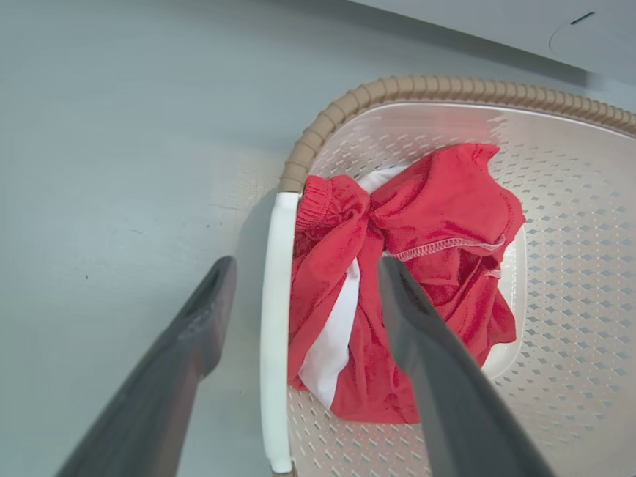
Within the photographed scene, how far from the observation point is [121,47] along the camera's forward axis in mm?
233

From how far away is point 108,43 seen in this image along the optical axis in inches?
9.11

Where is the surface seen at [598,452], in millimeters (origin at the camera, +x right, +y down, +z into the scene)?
(170, 129, 208)

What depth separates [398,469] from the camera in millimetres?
187

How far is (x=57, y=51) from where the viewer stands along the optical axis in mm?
222

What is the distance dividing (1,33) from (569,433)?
1.441 ft

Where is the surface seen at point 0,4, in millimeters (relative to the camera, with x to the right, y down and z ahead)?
(-198, -147, 212)

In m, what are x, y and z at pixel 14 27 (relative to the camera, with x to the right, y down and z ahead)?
(-0.190, -0.133, 0.215)

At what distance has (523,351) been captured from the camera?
0.910 feet

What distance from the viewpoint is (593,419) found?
224 mm

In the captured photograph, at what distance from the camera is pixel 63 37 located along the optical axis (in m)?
0.224

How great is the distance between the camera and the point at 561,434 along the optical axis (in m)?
0.225

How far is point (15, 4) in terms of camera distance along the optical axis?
0.704 feet
